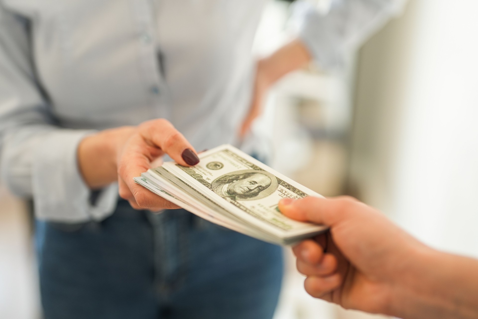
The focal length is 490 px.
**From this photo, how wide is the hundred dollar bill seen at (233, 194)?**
5.9 centimetres.

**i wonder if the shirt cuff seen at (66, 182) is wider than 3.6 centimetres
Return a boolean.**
True

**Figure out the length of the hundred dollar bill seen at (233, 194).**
15.0 centimetres.

